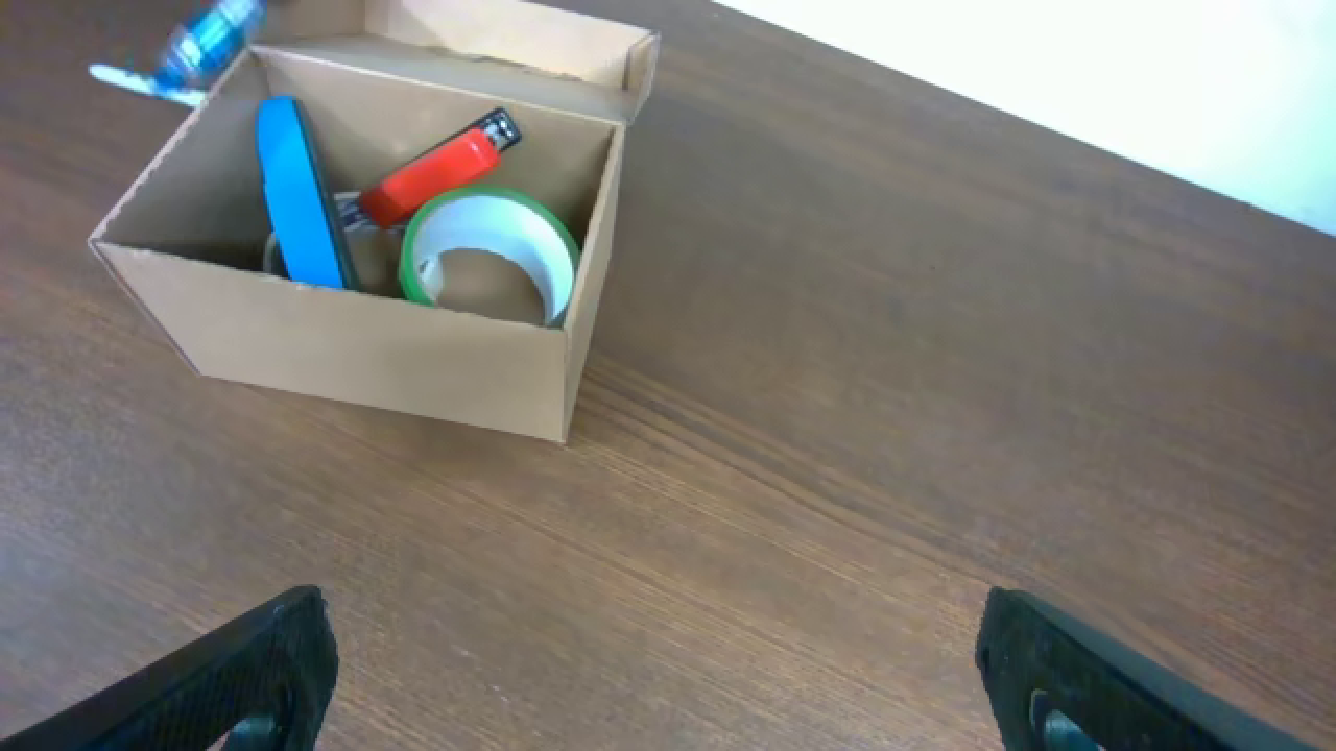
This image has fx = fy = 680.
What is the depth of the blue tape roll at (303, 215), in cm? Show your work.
Real size ~ 2.7 cm
Edges: (267, 207), (327, 189)
Size in the image = sqrt((327 - 267)**2 + (207 - 189)**2) = 63 px
Depth = focal length * real size / size in the image = 680 * 2.7 / 63 = 29.1 cm
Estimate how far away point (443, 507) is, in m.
0.33
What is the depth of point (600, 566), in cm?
32.8
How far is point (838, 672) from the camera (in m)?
0.32
